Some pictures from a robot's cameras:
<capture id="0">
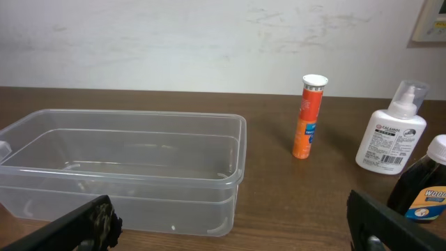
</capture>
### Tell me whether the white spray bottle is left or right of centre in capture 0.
right

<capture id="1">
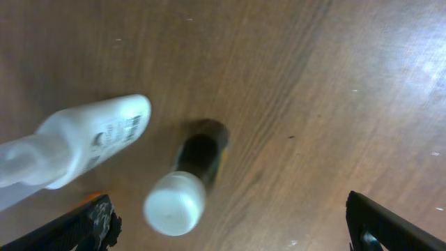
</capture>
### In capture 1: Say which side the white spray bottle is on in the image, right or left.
left

